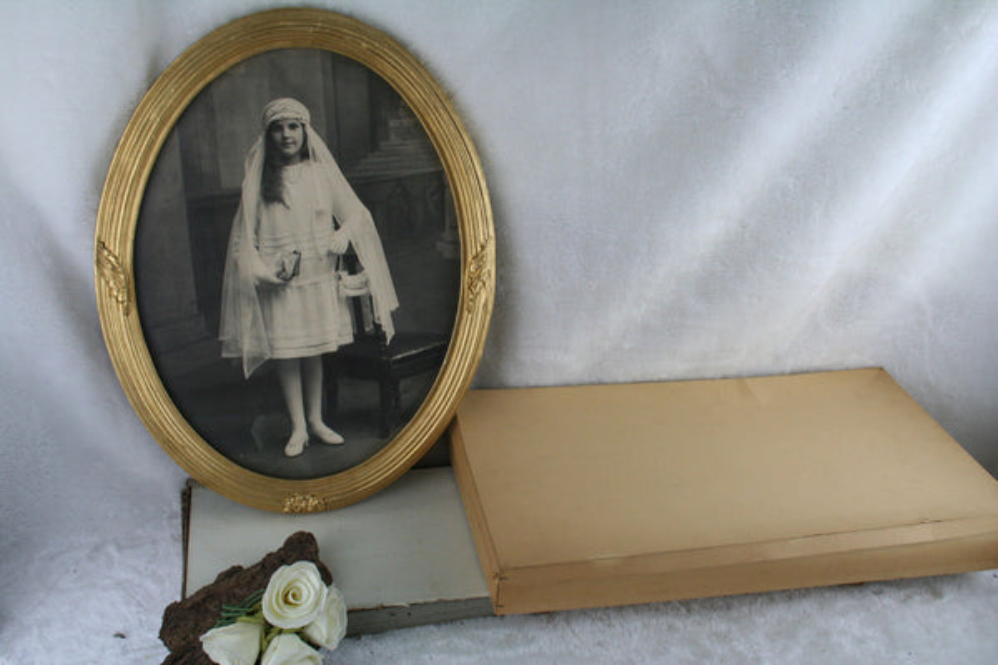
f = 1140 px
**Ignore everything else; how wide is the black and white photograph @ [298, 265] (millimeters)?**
Around 323 millimeters.

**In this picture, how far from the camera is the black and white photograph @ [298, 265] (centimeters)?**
Around 114.1 centimeters.

